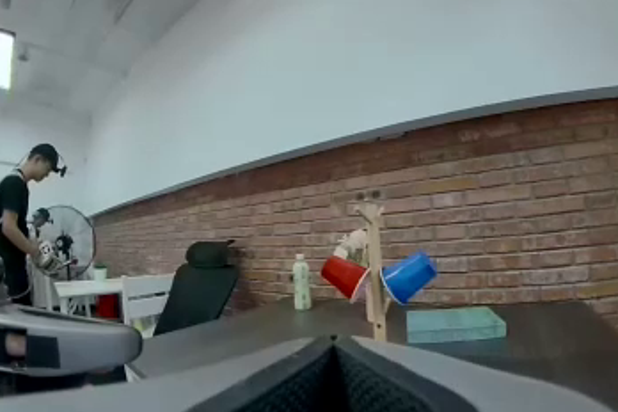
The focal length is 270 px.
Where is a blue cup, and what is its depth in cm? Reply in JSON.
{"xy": [411, 274], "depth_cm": 41.2}
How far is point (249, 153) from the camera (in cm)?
130.3
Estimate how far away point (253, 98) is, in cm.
132.8
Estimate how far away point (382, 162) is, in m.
1.084
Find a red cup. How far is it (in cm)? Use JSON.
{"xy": [343, 274], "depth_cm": 46.4}
